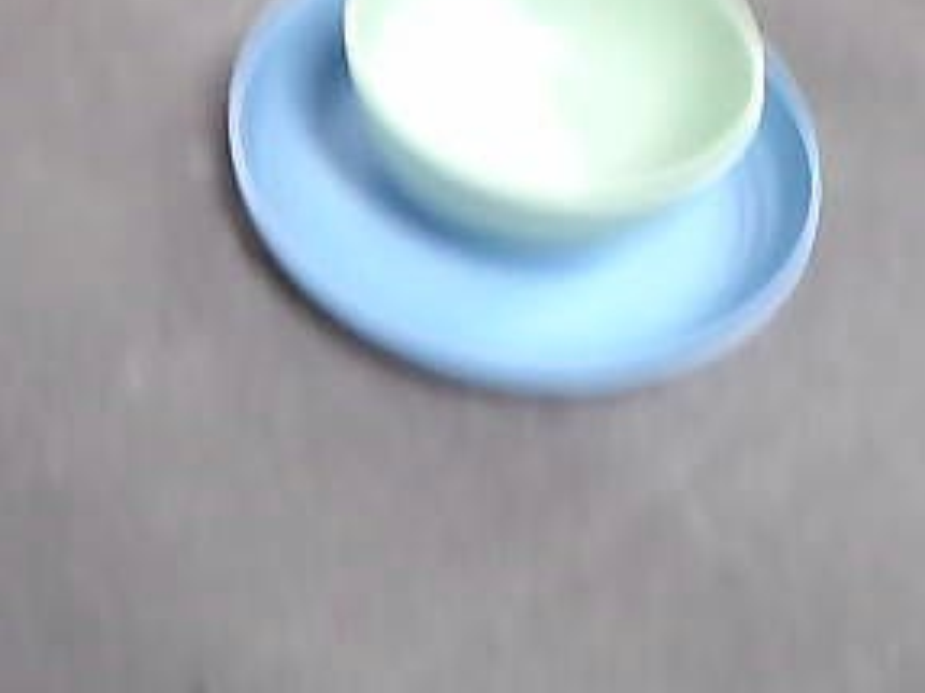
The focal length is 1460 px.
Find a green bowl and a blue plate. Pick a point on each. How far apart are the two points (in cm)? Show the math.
Green bowl: pixel (552, 56), depth ≈ 52.6 cm
Blue plate: pixel (639, 307), depth ≈ 47.4 cm
Difference across the image ≈ 9.3 cm
Depth difference = 52.6 − 47.4 = 5.2 cm
Distance = √(difference across the image² + depth difference²) = √(9.3² + 5.2²) = 10.7 cm
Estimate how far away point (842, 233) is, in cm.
51.5
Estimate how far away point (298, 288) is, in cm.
47.0
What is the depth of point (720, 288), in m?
0.48
